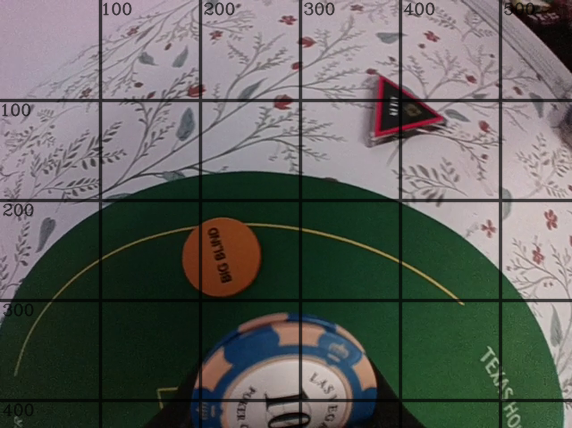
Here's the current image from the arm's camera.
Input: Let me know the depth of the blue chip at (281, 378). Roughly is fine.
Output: Approx. 5 cm.
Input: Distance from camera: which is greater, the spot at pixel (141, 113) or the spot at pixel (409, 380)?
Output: The spot at pixel (141, 113).
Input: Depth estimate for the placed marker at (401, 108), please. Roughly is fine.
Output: Approx. 20 cm.
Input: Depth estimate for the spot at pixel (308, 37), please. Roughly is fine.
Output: Approx. 24 cm.
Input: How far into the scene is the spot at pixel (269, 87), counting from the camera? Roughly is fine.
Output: Approx. 23 cm.
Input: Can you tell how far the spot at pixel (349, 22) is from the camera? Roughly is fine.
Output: Approx. 25 cm.
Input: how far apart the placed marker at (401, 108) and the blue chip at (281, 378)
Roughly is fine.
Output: Approx. 20 cm.
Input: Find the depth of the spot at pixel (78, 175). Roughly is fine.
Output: Approx. 21 cm.
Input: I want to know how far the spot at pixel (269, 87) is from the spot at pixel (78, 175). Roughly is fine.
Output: Approx. 17 cm.
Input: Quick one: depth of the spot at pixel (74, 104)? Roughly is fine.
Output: Approx. 24 cm.
